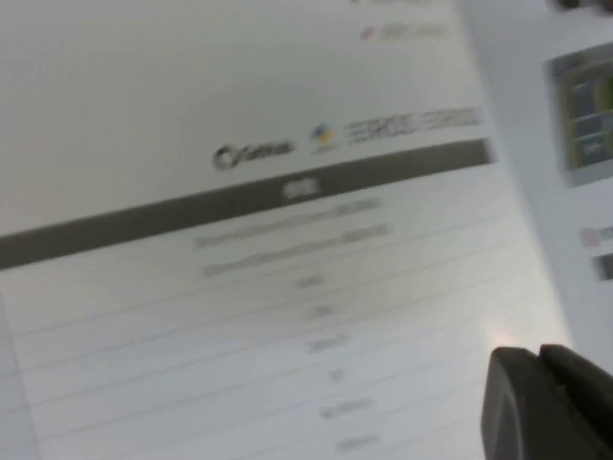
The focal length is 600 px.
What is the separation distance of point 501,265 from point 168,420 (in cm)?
12.9

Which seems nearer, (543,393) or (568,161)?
(543,393)

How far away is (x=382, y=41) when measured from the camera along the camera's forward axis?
0.738 feet

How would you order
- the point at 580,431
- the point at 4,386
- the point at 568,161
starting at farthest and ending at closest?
the point at 568,161 > the point at 4,386 > the point at 580,431

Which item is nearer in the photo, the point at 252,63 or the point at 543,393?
the point at 543,393

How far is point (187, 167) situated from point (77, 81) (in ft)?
0.141

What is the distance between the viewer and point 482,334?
213mm

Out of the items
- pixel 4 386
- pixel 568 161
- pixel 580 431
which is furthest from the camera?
pixel 568 161

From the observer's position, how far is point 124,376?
17.9cm

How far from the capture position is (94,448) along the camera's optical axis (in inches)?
6.85

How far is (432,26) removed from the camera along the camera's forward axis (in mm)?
235

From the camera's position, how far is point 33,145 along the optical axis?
18.3cm

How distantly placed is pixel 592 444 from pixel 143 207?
145 millimetres

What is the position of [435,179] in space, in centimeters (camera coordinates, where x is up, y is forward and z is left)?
(1.9, 22.1, -4.7)

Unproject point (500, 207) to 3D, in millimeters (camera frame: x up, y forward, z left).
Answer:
(9, 228, -73)

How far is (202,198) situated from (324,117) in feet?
0.174

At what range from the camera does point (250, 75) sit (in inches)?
8.12

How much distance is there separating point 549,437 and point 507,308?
146mm

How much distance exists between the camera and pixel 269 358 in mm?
192

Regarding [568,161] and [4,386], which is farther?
[568,161]

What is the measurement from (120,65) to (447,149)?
11.8cm

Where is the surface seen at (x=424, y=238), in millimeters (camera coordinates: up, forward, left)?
(-3, 215, -42)

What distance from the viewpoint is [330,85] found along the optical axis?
0.214 meters
